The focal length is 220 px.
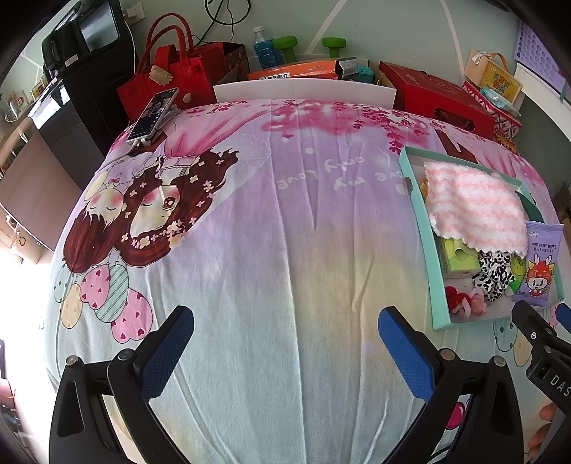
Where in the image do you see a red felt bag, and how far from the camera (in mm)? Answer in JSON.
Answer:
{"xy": [168, 75], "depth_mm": 356}

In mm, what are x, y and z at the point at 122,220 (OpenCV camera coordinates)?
(-225, -36, 245)

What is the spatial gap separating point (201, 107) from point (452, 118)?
625 millimetres

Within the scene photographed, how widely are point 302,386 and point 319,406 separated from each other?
0.024m

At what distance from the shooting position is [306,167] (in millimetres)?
263

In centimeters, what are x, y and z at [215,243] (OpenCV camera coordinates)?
(-7.0, -0.3, 21.7)

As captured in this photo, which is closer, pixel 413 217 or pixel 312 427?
pixel 312 427

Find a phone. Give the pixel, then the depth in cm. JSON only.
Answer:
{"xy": [152, 114], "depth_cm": 34.0}

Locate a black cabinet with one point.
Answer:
[82, 89]

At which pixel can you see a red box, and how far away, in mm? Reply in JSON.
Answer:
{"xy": [435, 93], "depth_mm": 343}

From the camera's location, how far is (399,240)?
8.07 inches

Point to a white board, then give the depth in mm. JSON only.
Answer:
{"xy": [303, 91], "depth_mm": 379}

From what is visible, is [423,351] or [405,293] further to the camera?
[405,293]

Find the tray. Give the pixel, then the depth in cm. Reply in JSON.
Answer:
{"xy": [421, 228], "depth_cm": 20.2}

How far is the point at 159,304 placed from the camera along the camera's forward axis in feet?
0.618

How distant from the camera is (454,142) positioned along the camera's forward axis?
0.964 feet

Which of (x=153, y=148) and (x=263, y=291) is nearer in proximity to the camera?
(x=263, y=291)

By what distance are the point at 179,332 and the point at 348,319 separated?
13.4cm

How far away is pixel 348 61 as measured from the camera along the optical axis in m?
0.357

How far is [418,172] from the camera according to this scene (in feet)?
0.833

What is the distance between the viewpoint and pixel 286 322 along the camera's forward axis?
175 mm

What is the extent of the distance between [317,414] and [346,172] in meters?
0.261

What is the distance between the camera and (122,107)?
1.358ft
